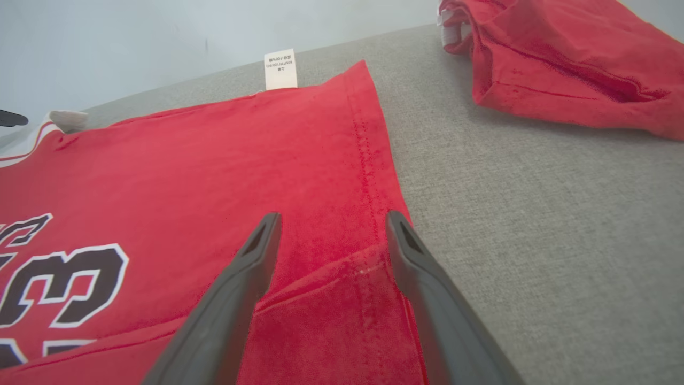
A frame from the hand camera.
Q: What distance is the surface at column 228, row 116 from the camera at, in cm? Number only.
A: 21.2
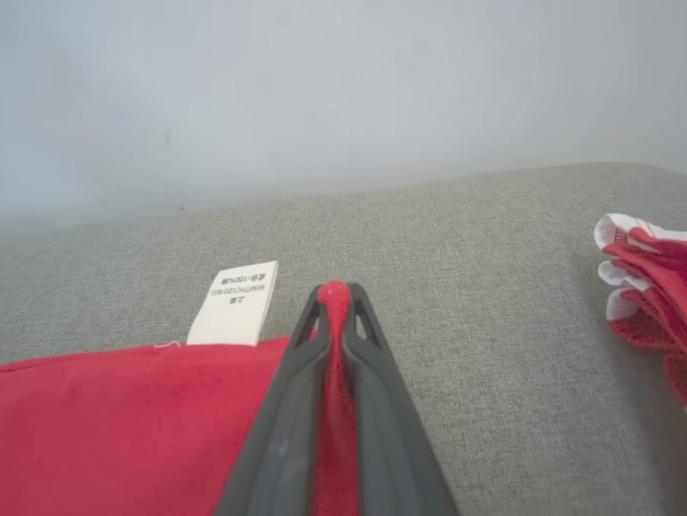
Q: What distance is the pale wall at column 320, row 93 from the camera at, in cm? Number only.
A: 35.4
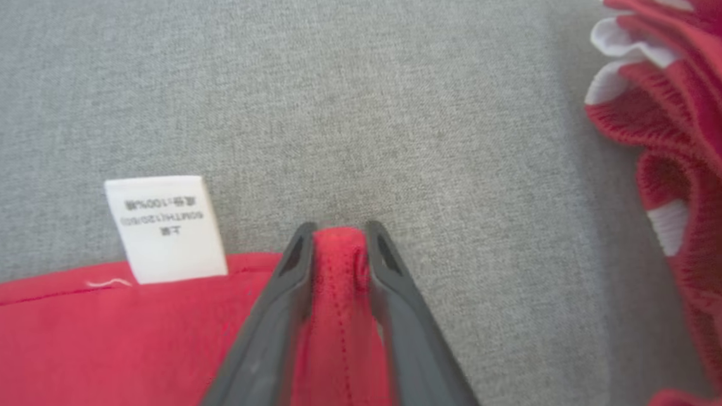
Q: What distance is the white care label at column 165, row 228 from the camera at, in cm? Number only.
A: 8.4
